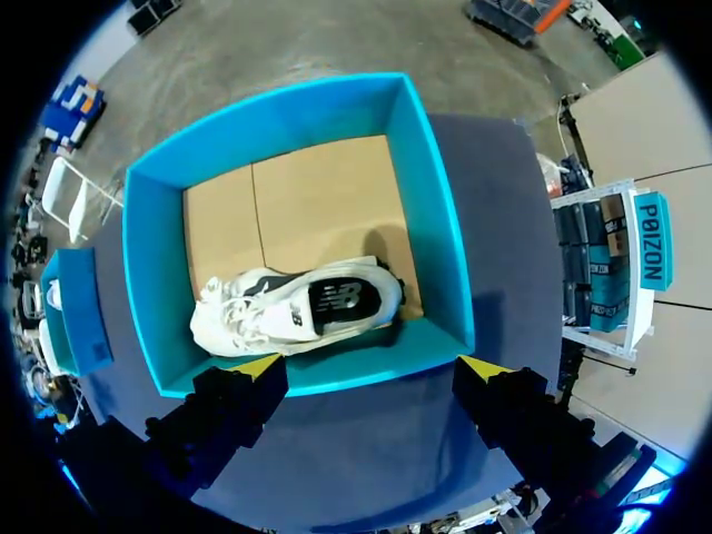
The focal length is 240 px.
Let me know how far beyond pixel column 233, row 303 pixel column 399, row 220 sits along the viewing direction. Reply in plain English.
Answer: Subtracting the depth of pixel column 233, row 303 from that of pixel column 399, row 220 gives 9.5 centimetres.
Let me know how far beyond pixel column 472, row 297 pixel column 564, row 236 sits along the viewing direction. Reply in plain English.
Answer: Subtracting the depth of pixel column 472, row 297 from that of pixel column 564, row 236 gives 63.6 centimetres.
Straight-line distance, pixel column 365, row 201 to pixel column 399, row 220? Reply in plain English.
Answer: The segment joining pixel column 365, row 201 and pixel column 399, row 220 has a length of 5.6 centimetres.
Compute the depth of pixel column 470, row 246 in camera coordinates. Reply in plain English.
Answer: Measured from the camera, pixel column 470, row 246 is 34.3 centimetres away.
